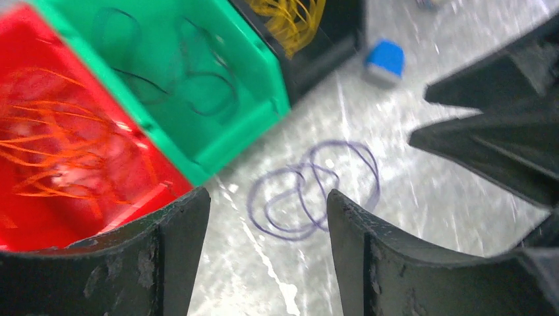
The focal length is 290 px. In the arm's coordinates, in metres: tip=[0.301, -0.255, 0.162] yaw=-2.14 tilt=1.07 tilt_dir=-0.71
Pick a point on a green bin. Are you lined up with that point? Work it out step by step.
Green bin: at (231, 142)
Where the gripper would land if lowered vertically: (237, 199)
Error right in the image ≈ -0.011 m
Error up in the image ≈ 0.051 m
Image right, in the arm's axes = (cos(yaw), sin(yaw)) = (cos(-2.14), sin(-2.14)) = (-0.539, -0.842)
Image up, in the arm's axes = (-sin(yaw), cos(yaw)) = (0.842, -0.539)
Move = error right × image right + error up × image up = -0.011 × (-0.539, -0.842) + 0.051 × (0.842, -0.539) = (0.049, -0.018) m
Goal = tip + move = (0.301, -0.255) + (0.049, -0.018) = (0.350, -0.273) m
Distance to move = √(0.049² + (-0.018)²) = 0.052 m
Lined up (within 0.02 m)? 0.052 ≥ 0.02, so no
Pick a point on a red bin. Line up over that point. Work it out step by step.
Red bin: at (99, 210)
Where the gripper would land if lowered vertically: (237, 199)
Error right in the image ≈ -0.128 m
Error up in the image ≈ -0.013 m
Image right, in the arm's axes = (cos(yaw), sin(yaw)) = (cos(-2.14), sin(-2.14)) = (-0.539, -0.842)
Image up, in the arm's axes = (-sin(yaw), cos(yaw)) = (0.842, -0.539)
Move = error right × image right + error up × image up = -0.128 × (-0.539, -0.842) + (-0.013) × (0.842, -0.539) = (0.058, 0.115) m
Goal = tip + move = (0.301, -0.255) + (0.058, 0.115) = (0.359, -0.140) m
Distance to move = √(0.058² + 0.115²) = 0.129 m
Already lined up (within 0.02 m)? 0.129 ≥ 0.02, so no
